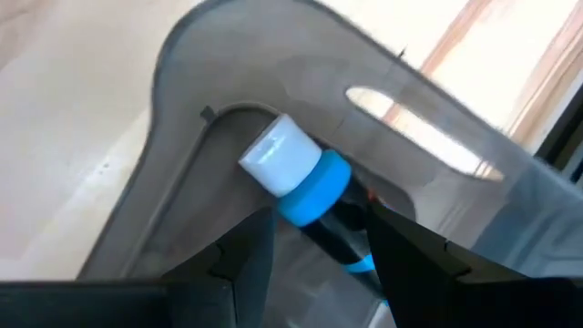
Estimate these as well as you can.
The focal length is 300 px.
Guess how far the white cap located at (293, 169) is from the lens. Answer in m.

0.114

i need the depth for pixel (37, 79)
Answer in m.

0.113

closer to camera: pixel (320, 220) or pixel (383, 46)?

pixel (320, 220)

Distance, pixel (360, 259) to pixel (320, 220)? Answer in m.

0.023

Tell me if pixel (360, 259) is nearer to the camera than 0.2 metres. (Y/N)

Y

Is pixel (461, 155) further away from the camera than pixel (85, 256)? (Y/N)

Y

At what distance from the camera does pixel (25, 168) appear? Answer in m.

0.114

